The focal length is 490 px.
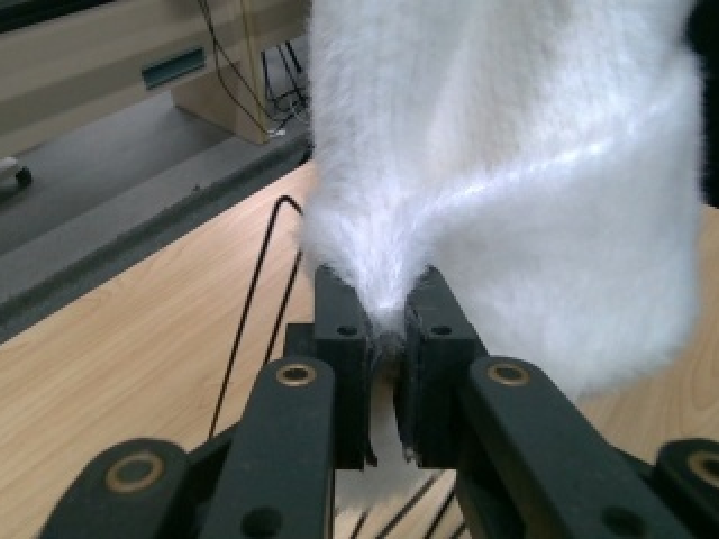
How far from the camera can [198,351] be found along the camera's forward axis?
1.343ft

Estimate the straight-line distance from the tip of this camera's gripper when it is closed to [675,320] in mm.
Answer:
89

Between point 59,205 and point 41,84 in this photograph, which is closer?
point 41,84

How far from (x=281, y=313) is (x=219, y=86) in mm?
1524

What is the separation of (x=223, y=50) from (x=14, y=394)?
1309 millimetres

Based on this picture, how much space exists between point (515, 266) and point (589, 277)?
21mm

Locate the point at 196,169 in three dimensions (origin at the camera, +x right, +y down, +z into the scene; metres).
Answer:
(-0.570, -0.349, 1.663)

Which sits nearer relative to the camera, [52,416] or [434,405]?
[434,405]

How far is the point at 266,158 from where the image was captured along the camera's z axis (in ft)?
5.62

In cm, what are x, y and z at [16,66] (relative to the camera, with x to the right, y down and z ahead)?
(-80.8, -48.0, 108.5)

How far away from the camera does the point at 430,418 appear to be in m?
0.08

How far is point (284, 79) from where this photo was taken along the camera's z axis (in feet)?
6.52

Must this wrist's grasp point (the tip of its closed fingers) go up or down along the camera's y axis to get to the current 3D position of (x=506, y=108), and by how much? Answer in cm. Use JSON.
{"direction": "up", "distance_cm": 4.0}

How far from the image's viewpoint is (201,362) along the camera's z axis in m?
0.40

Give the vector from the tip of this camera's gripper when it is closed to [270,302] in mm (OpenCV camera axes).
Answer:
(-85, 23, 337)

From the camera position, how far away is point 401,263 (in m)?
0.09

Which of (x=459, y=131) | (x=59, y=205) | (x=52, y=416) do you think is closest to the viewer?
(x=459, y=131)

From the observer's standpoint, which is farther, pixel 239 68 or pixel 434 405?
pixel 239 68

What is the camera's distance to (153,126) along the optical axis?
6.179 ft

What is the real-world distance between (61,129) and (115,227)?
32.7 centimetres

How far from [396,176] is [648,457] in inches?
13.70

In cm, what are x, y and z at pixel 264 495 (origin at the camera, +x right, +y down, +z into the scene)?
(-1.0, 2.3, 4.9)

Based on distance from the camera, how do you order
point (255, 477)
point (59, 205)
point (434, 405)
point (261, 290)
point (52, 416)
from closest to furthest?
point (255, 477) → point (434, 405) → point (52, 416) → point (261, 290) → point (59, 205)

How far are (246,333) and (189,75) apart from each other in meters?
1.28

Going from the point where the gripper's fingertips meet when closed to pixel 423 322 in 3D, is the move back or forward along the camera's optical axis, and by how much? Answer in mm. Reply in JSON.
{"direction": "back", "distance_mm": 33}

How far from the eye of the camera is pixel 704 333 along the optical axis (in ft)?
1.40

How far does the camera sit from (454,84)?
0.10 metres
